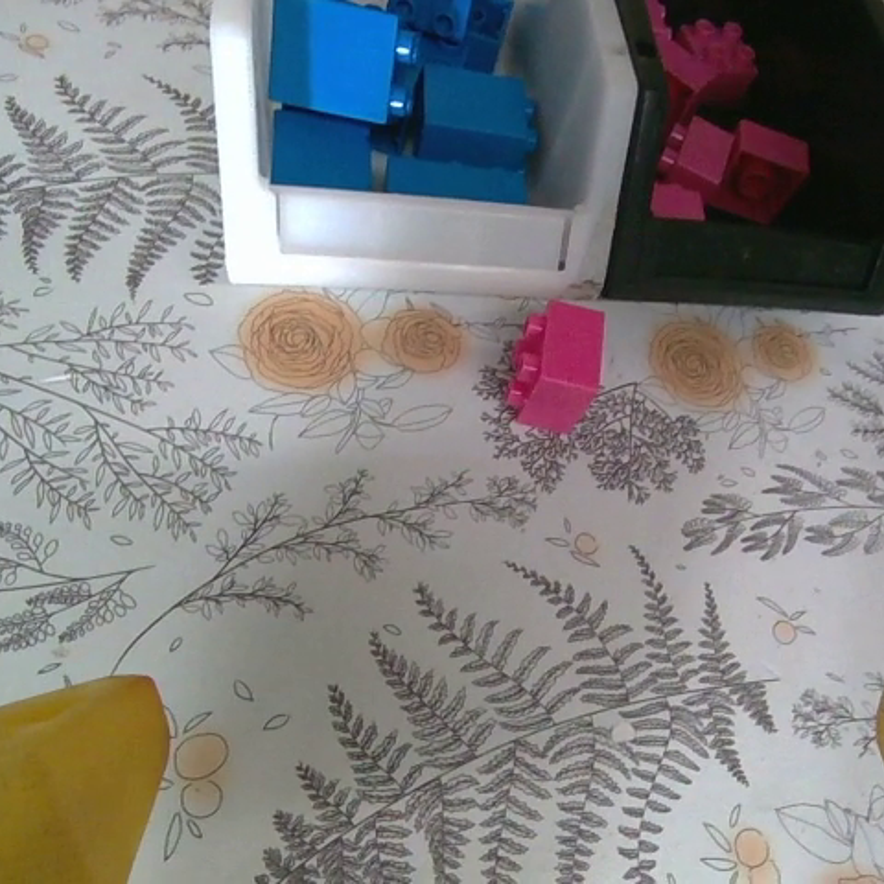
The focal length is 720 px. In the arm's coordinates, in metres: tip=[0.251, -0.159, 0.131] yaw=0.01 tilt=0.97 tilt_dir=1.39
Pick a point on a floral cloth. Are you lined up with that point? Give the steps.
Floral cloth: pixel (453, 643)
Spot straight below the gripper: (405, 768)
Error right in the image ≈ 0.012 m
Error up in the image ≈ 0.034 m
Image right, in the arm's axes = (cos(yaw), sin(yaw)) = (cos(0.01), sin(0.01)) = (1.000, 0.010)
Image up, in the arm's axes = (-sin(yaw), cos(yaw)) = (-0.010, 1.000)
Move = error right × image right + error up × image up = 0.012 × (1.000, 0.010) + 0.034 × (-0.010, 1.000) = (0.012, 0.034) m
Target = tip + move = (0.251, -0.159) + (0.012, 0.034) = (0.263, -0.125) m
Distance to move = √(0.012² + 0.034²) = 0.036 m
Lined up (within 0.02 m)? 0.036 ≥ 0.02, so no
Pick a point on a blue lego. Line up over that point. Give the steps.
Blue lego: pixel (339, 50)
Spot straight below the gripper: (405, 768)
Error right in the image ≈ -0.041 m
Error up in the image ≈ 0.198 m
Image right, in the arm's axes = (cos(yaw), sin(yaw)) = (cos(0.01), sin(0.01)) = (1.000, 0.010)
Image up, in the arm's axes = (-sin(yaw), cos(yaw)) = (-0.010, 1.000)
Move = error right × image right + error up × image up = -0.041 × (1.000, 0.010) + 0.198 × (-0.010, 1.000) = (-0.043, 0.198) m
Target = tip + move = (0.251, -0.159) + (-0.043, 0.198) = (0.208, 0.039) m
Distance to move = √((-0.043)² + 0.198²) = 0.203 m
Lined up before moving (within 0.02 m)? 0.203 ≥ 0.02, so no
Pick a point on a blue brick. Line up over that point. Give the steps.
Blue brick: pixel (413, 175)
Spot straight below the gripper: (405, 768)
Error right in the image ≈ -0.013 m
Error up in the image ≈ 0.176 m
Image right, in the arm's axes = (cos(yaw), sin(yaw)) = (cos(0.01), sin(0.01)) = (1.000, 0.010)
Image up, in the arm's axes = (-sin(yaw), cos(yaw)) = (-0.010, 1.000)
Move = error right × image right + error up × image up = -0.013 × (1.000, 0.010) + 0.176 × (-0.010, 1.000) = (-0.015, 0.176) m
Target = tip + move = (0.251, -0.159) + (-0.015, 0.176) = (0.236, 0.017) m
Distance to move = √((-0.015)² + 0.176²) = 0.177 m
Lined up before moving (within 0.02 m)? 0.177 ≥ 0.02, so no
